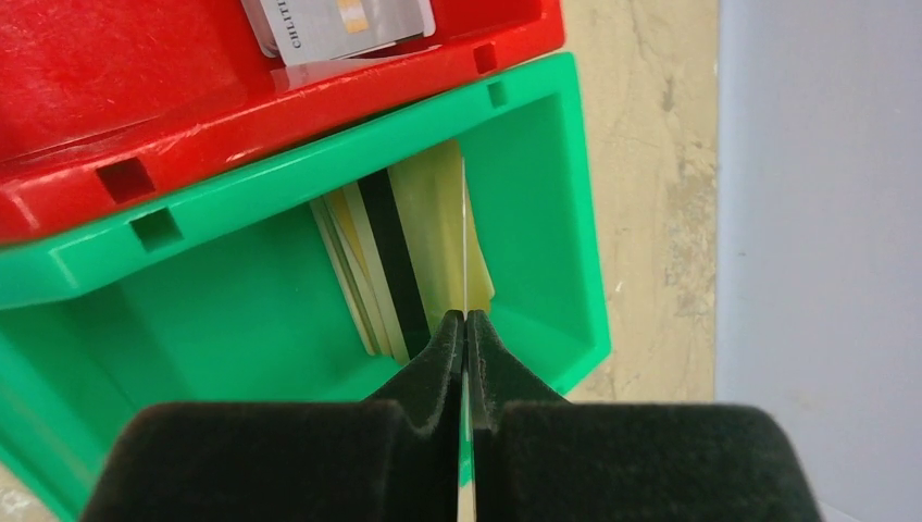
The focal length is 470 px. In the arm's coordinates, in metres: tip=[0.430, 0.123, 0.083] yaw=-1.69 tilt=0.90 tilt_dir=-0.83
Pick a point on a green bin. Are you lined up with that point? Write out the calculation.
Green bin: pixel (174, 303)
Going straight down, the gripper lands at: (386, 283)
Offset right in the picture: about -0.071 m
Offset up in the picture: about 0.001 m
Picture right, in the arm's axes = (cos(yaw), sin(yaw)) = (cos(-1.69), sin(-1.69)) = (-0.119, -0.993)
Picture up, in the arm's axes = (-sin(yaw), cos(yaw)) = (0.993, -0.119)
Move = offset right * picture right + offset up * picture up = -0.071 * (-0.119, -0.993) + 0.001 * (0.993, -0.119) = (0.009, 0.070) m
Target = tip + move = (0.430, 0.123) + (0.009, 0.070) = (0.439, 0.193) m
Length of the move = sqrt(0.009^2 + 0.070^2) = 0.071 m
Lined up (within 0.02 m)? 0.071 >= 0.02, so no
